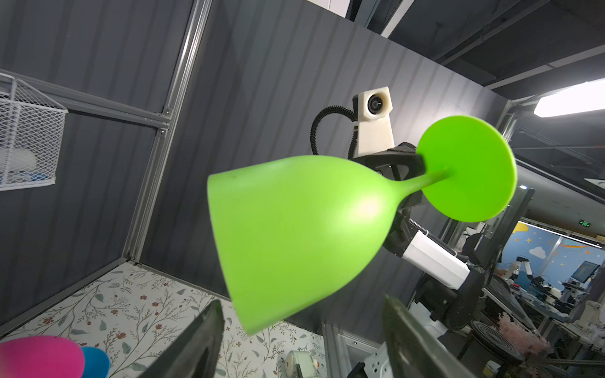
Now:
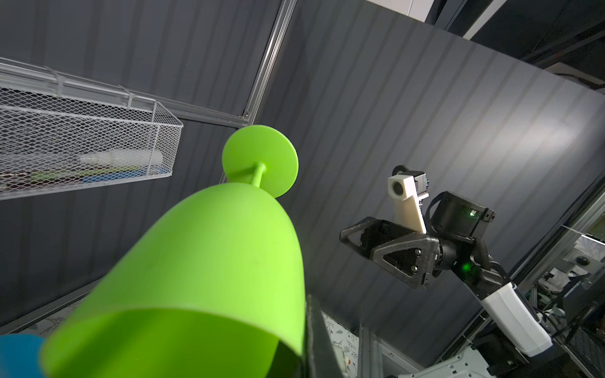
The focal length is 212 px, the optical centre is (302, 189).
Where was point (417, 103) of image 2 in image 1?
[349, 94]
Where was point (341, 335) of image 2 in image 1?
[305, 339]
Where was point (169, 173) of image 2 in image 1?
[50, 180]
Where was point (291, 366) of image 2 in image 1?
on the gripper
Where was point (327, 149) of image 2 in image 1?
[268, 145]
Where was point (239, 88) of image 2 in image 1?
[154, 79]
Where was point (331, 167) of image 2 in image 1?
hidden
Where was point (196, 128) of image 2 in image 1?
[95, 125]
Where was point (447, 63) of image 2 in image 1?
[370, 57]
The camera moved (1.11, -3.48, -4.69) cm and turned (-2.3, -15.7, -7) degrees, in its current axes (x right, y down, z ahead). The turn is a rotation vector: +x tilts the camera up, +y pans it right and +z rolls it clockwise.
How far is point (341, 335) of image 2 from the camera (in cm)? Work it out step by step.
Same point in image 1: (305, 339)
Lens distortion: small, but non-square pixels can throw off triangulation
Depth ≈ 73.3 cm
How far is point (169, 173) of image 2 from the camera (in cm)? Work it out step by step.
Same point in image 1: (50, 180)
Lens distortion: small
Without the rotation = (50, 180) rotated by (2.3, 15.7, 7) degrees = (160, 153)
Parallax in y = 153 − 173 = -20 px
Pixels from centre = 153 − 189 = -36 px
Depth = (focal length × move down − pixels from centre × move ahead) ÷ parallax = (212 × (-3.48) − (-36) × (-4.69)) ÷ (-20) = (-737.76 − 168.84) ÷ (-20) = -906.6 ÷ (-20) = 45.3 cm
